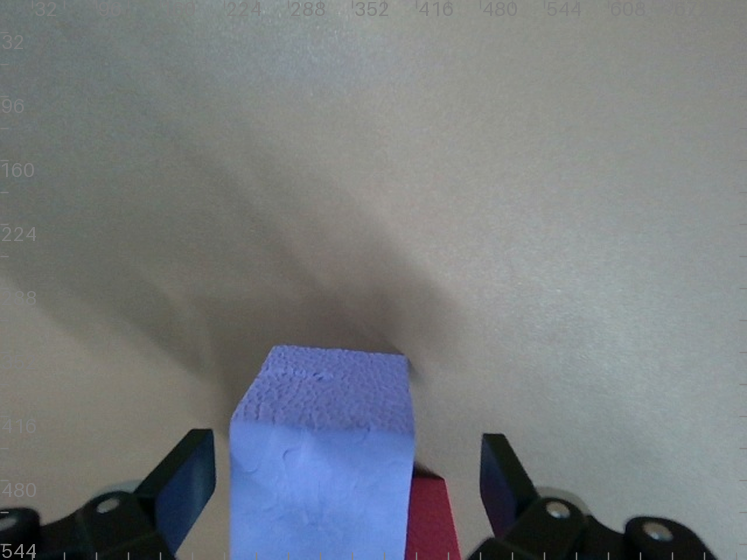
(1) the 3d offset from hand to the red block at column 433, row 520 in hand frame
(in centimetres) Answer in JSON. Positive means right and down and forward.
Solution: {"right_cm": 3.3, "down_cm": 3.4, "forward_cm": 1.3}
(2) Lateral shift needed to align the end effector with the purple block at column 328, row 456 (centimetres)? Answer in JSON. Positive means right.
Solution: {"right_cm": -0.5}
